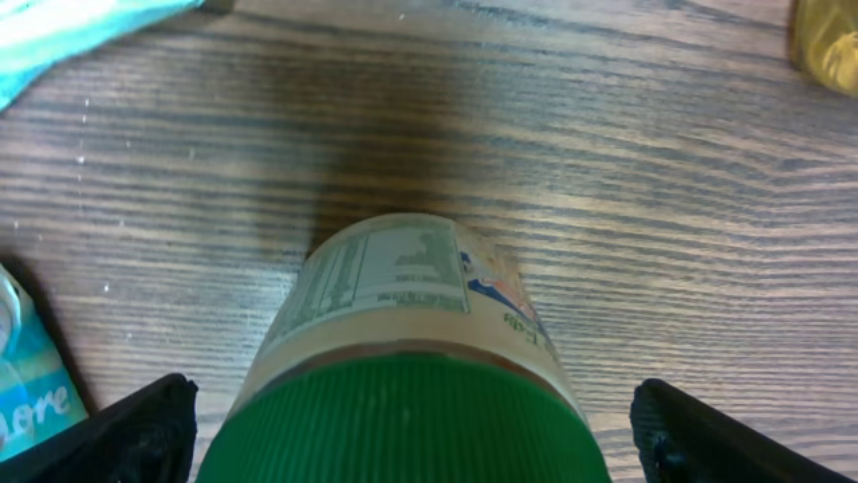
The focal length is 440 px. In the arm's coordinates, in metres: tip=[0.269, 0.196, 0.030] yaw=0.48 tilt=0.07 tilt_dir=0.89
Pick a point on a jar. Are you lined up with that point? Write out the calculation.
Jar: at (402, 290)
Where the gripper would land: (417, 307)
Error right in the image ≈ -0.004 m
Error up in the image ≈ 0.029 m
Image right, in the arm's axes = (cos(yaw), sin(yaw)) = (cos(0.48), sin(0.48)) = (0.887, 0.462)
Image up, in the arm's axes = (-sin(yaw), cos(yaw)) = (-0.462, 0.887)
Move = error right × image right + error up × image up = -0.004 × (0.887, 0.462) + 0.029 × (-0.462, 0.887) = (-0.017, 0.024) m
New position = tip + move = (0.269, 0.196) + (-0.017, 0.024) = (0.252, 0.220) m
Length of the move = √((-0.017)² + 0.024²) = 0.029 m
Lined up (within 0.02 m)? 0.029 ≥ 0.02, so no
